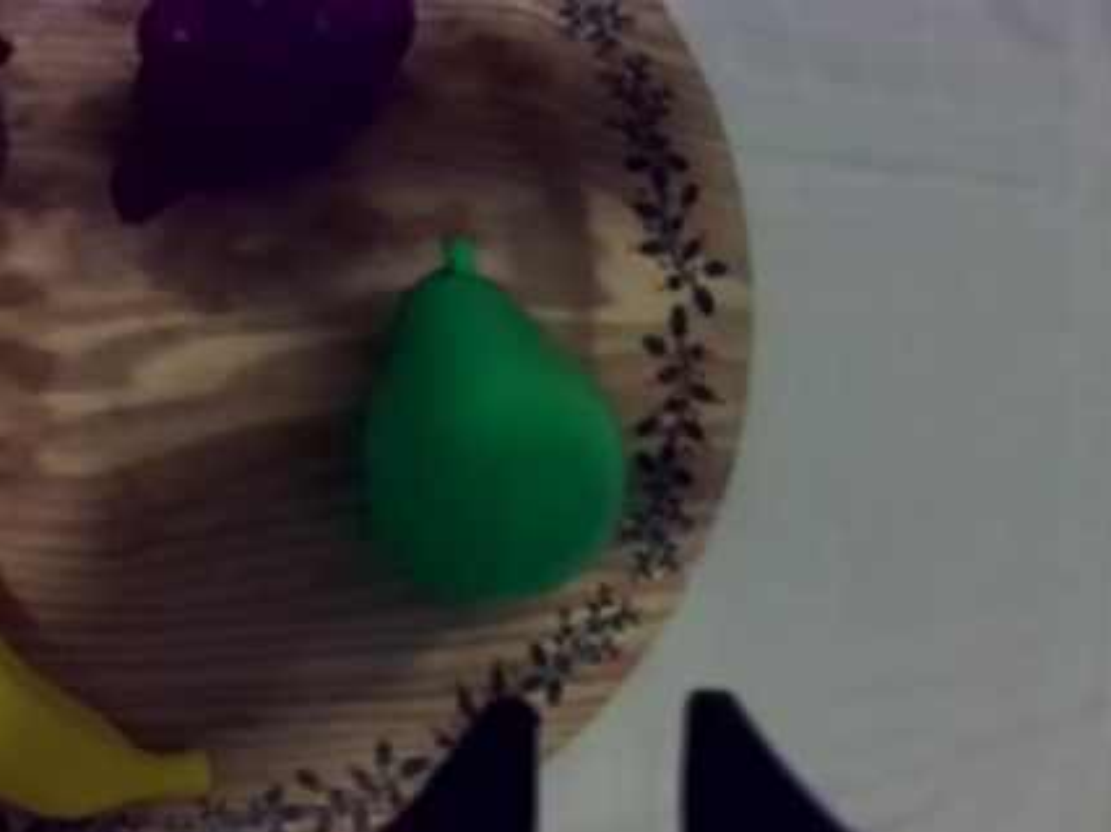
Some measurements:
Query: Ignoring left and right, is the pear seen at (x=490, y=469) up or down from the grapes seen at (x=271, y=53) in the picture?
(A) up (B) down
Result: (B) down
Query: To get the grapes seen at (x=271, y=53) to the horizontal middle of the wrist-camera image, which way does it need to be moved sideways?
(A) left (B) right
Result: (B) right
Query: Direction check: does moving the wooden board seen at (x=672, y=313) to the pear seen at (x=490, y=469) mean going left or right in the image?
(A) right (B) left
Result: (B) left
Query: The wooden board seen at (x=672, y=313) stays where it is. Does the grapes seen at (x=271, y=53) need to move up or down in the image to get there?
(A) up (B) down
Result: (B) down
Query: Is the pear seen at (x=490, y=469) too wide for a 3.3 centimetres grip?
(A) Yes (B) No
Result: (A) Yes
